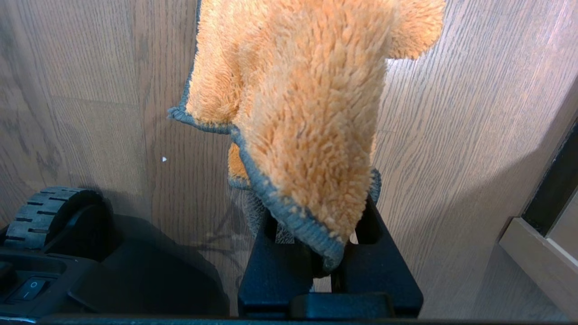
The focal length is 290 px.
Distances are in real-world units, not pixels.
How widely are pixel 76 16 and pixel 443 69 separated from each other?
0.498 meters

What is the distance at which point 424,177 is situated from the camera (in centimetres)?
46.8

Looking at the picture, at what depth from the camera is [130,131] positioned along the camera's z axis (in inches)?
17.32

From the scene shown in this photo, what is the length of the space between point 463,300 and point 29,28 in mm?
867

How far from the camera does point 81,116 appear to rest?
431 millimetres

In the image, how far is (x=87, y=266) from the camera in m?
0.320

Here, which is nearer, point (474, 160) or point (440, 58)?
point (440, 58)

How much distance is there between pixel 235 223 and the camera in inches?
19.84

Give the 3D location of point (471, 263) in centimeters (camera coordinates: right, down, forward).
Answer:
(35.0, 19.6, 54.1)

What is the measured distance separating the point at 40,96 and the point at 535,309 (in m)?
0.973

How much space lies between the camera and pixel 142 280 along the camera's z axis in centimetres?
39.4

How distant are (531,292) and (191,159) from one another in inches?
27.58

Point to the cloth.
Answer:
(307, 113)

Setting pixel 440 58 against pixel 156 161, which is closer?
pixel 440 58

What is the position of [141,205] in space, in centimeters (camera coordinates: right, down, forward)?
(-25.0, 7.7, 49.3)

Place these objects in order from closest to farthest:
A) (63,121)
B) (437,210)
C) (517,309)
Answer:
(63,121) → (437,210) → (517,309)

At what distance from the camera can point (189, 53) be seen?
15.52 inches

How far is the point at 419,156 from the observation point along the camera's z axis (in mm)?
453
